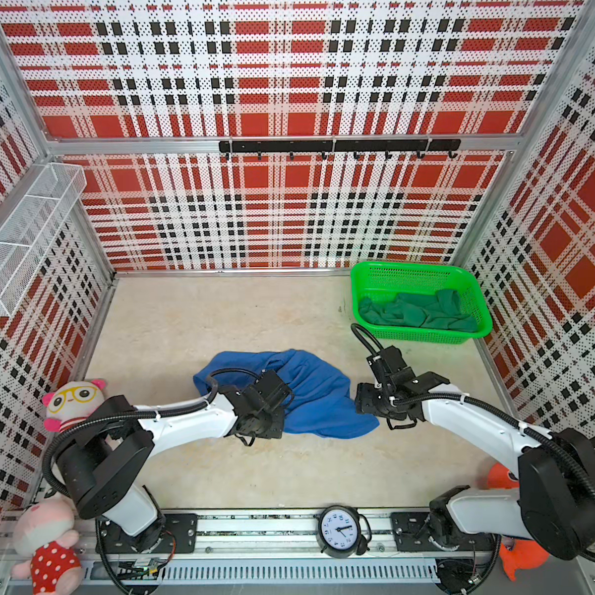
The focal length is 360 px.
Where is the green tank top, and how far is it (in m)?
(441, 310), 1.109 m
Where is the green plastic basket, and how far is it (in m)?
(428, 303), 1.120 m
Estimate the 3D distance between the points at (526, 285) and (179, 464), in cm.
97.2
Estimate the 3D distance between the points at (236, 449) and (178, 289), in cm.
57.1
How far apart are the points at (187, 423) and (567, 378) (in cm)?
83.4
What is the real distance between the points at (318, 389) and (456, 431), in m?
0.398
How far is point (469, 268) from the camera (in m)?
1.188
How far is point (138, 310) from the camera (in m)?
1.150
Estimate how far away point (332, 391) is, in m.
0.935
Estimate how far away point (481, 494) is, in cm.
60.1
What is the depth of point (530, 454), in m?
0.440
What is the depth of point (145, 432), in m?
0.468
